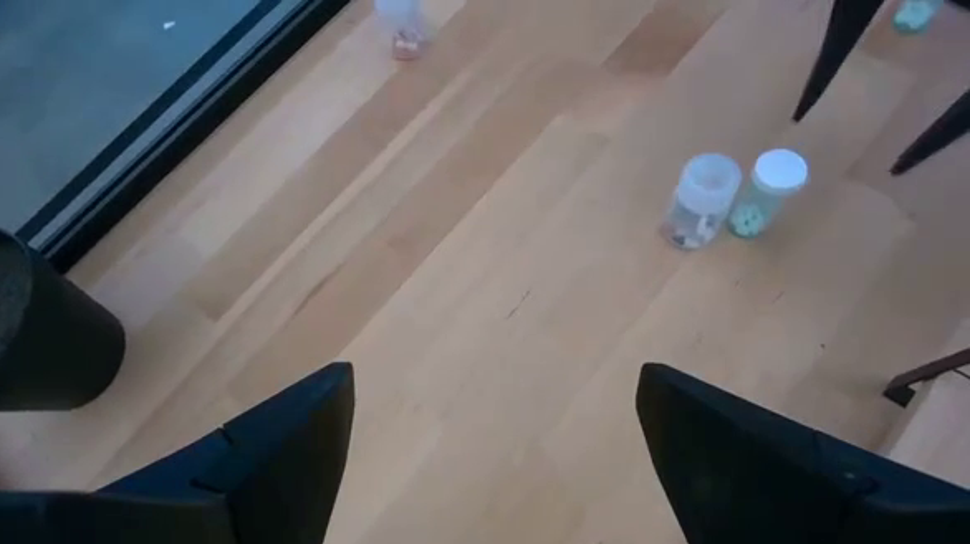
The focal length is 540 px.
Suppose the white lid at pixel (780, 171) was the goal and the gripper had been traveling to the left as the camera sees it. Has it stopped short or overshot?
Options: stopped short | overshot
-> overshot
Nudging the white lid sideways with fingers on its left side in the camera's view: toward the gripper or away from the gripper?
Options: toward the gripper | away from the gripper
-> away from the gripper
